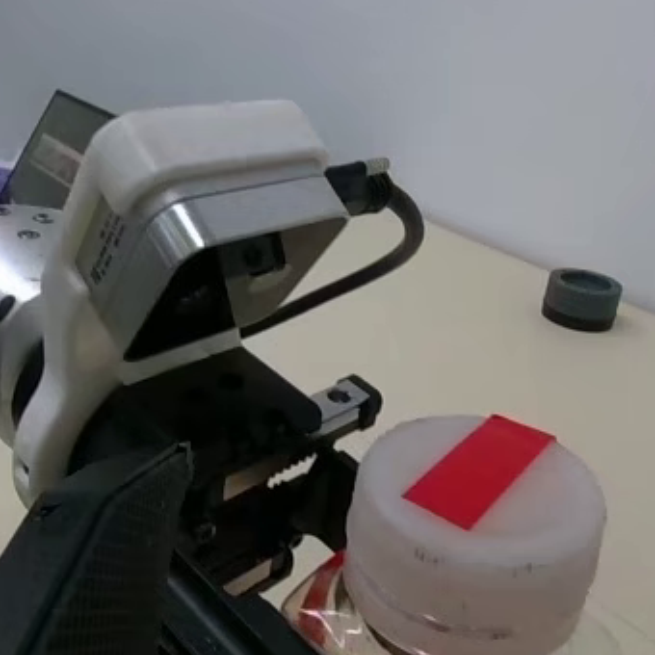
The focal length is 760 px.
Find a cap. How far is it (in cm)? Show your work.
Location: (482, 596)
Edge pixels: (352, 506), (590, 582)
Span in pixels = √((590 − 352)² + (582 − 506)²) = 250 px
Physical span ≈ 4.0 cm
Depth = focal length × physical span ÷ span in pixels = 760 × 4.0 ÷ 250 = 12.2 cm
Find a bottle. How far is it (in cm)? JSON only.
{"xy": [449, 613], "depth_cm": 11.3}
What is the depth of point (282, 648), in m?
0.131
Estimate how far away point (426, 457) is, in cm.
12.8
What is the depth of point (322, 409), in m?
0.186
